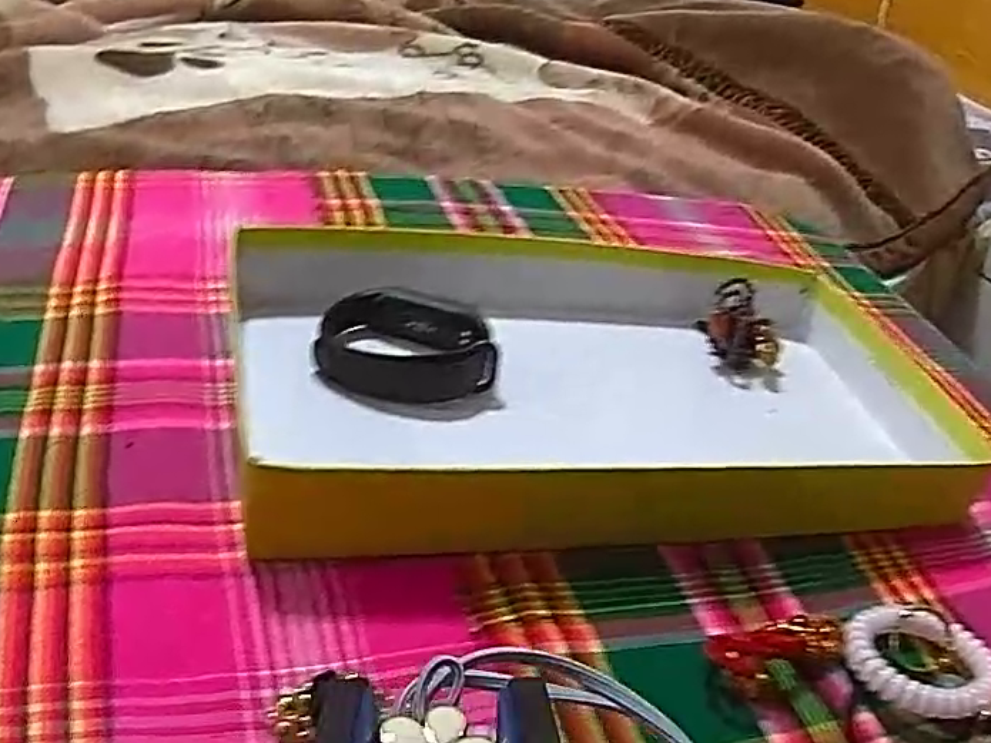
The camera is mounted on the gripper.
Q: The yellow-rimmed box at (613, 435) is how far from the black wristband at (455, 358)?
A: In the real scene, the black wristband at (455, 358) and the yellow-rimmed box at (613, 435) are separated by 0.064 m, point to point.
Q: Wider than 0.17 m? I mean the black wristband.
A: No
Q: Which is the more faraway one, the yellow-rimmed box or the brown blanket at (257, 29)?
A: Of the yellow-rimmed box and the brown blanket, the more remote from the camera is the brown blanket.
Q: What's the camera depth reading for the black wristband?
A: The black wristband lies at roughly 0.303 m from the camera.
